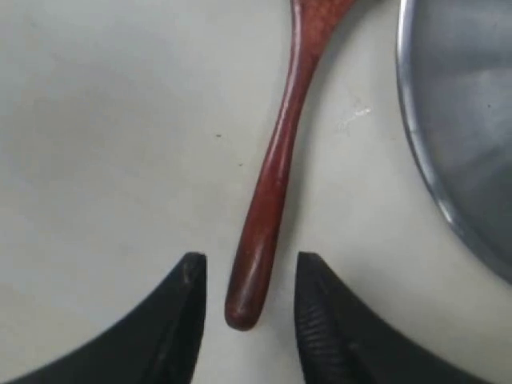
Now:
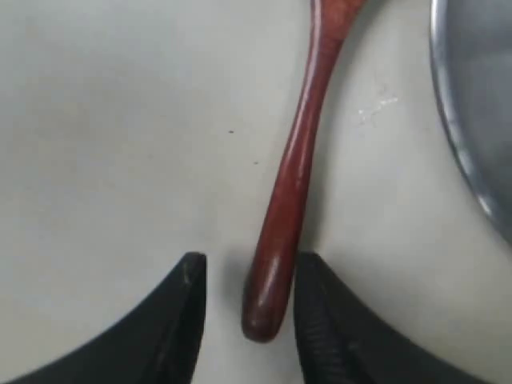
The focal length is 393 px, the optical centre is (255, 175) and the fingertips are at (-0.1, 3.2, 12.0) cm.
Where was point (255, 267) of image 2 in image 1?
[238, 261]
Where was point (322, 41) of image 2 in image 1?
[301, 56]
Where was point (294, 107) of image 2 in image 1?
[275, 115]
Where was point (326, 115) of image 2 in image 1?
[305, 124]
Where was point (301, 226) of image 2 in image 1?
[280, 223]
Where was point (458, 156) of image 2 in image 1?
[419, 163]
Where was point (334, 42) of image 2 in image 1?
[311, 57]
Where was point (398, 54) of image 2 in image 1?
[370, 70]
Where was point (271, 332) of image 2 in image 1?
[251, 320]
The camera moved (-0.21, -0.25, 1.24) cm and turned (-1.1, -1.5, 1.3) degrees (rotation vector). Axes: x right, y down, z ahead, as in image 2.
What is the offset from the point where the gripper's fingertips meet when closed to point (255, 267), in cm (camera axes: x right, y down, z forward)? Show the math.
Match in image 1: (238, 261)
Lens distortion: small
Without the rotation = (238, 261) rotated by (1.1, 1.5, -1.3) degrees = (250, 253)
Shift in y = 253 - 267 = -14 px
Pixels from centre = 253 - 175 = 78 px
Depth = (focal length × move down - pixels from centre × move ahead) / shift = (393 × (-0.25) - 78 × 1.24) / (-14) = (-98.25 - 96.72) / (-14) = -194.97 / (-14) = 13.9 cm
Right of the camera = (x - centre x) × depth / focal length = (255 - 255) × 13.9 / 393 = 0.0 cm
Down from the camera = (y - centre y) × depth / focal length = (267 - 175) × 13.9 / 393 = 3.3 cm
From the fingertips = (right, down, depth) - fingertips = (0.0, 3.3, 13.9) - (-0.1, 3.2, 12.0) = (0.1, 0.1, 1.9) cm
Between the fingers? no
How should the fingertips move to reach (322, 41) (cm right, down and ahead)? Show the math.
Match in image 1: (301, 56)
Lens distortion: small
Without the rotation = (301, 56) rotated by (1.1, 1.5, -1.3) degrees = (309, 46)
Shift in x = 309 - 322 = -13 px
Pixels from centre = 309 - 255 = 54 px
Depth = (focal length × move right - pixels from centre × move ahead) / shift = (393 × (-0.21) - 54 × 1.24) / (-13) = (-82.53 - 66.96) / (-13) = -149.49 / (-13) = 11.5 cm
Right of the camera = (x - centre x) × depth / focal length = (322 - 255) × 11.5 / 393 = 2.0 cm
Down from the camera = (y - centre y) × depth / focal length = (41 - 175) × 11.5 / 393 = -3.9 cm
From the fingertips = (right, down, depth) - fingertips = (2.0, -3.9, 11.5) - (-0.1, 3.2, 12.0) = (2.1, -7.1, -0.5) cm
Between the fingers? no
